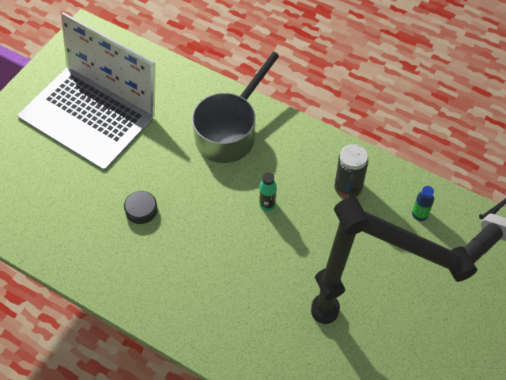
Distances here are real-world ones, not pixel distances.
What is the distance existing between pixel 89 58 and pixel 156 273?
662 mm

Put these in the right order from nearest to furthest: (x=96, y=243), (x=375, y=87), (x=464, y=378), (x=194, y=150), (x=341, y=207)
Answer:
(x=341, y=207)
(x=464, y=378)
(x=96, y=243)
(x=194, y=150)
(x=375, y=87)

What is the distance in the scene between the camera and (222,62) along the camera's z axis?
3539 millimetres

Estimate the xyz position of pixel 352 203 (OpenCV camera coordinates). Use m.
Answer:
(0.194, 0.026, 1.594)

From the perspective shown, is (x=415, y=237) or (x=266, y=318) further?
(x=266, y=318)

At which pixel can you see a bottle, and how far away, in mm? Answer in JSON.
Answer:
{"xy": [267, 192], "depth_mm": 2055}

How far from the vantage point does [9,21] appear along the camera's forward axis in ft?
12.02

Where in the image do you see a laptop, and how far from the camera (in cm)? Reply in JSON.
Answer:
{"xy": [95, 96], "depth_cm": 232.0}

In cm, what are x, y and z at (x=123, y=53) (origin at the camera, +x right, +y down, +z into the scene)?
(-34.6, -36.5, 217.7)

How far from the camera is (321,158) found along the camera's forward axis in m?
2.22

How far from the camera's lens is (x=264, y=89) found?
3457mm

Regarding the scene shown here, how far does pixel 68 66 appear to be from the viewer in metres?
2.37

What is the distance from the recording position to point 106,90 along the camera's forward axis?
2332mm

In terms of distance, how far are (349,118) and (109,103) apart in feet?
4.40

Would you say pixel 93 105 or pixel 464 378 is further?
pixel 93 105

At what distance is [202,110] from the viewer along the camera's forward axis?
223.4 centimetres

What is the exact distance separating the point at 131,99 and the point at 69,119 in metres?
0.18

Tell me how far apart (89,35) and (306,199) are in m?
0.74

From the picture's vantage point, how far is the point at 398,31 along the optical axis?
11.924 ft
